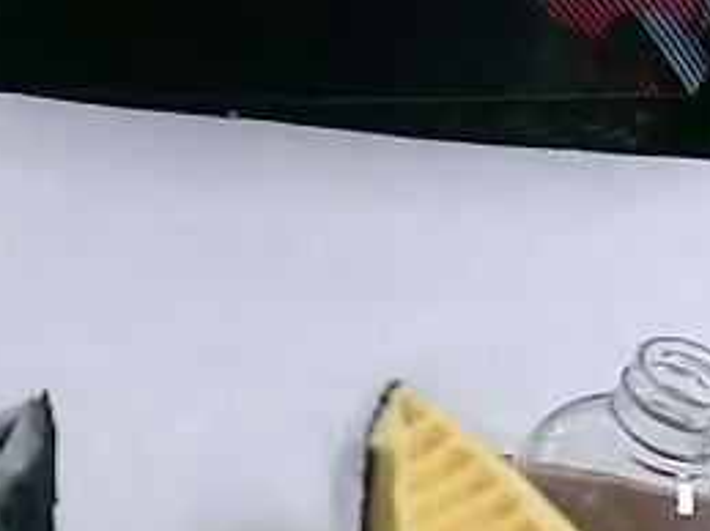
The distance from the camera to pixel (678, 61) is 704mm.
The depth of pixel (376, 171) is 475mm.
Along the optical axis, pixel (626, 283) lies beyond pixel (385, 521) by 335mm.
Looking at pixel (89, 83) and pixel (390, 362), the camera sits closer to pixel (390, 362).
